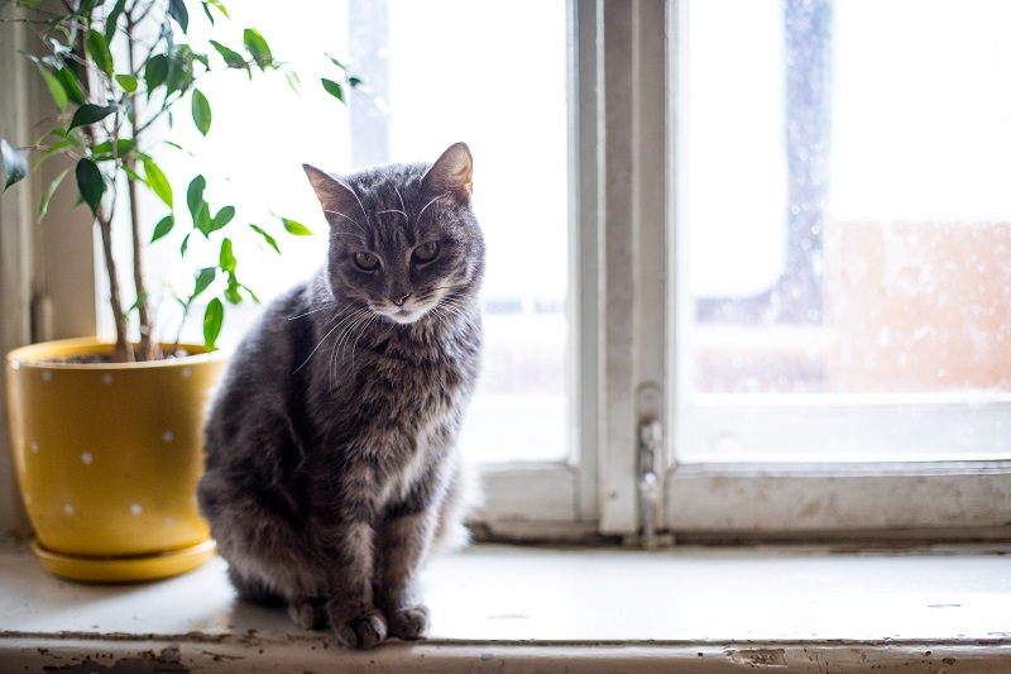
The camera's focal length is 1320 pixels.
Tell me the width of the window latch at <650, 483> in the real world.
Probably around 2 centimeters.
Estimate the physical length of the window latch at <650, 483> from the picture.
It's about 11 centimeters long.
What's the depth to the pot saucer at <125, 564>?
Approximately 100 centimeters.
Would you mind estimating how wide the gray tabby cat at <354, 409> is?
My estimate is 17 centimeters.
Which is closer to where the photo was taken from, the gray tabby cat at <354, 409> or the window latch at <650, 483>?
It's the gray tabby cat.
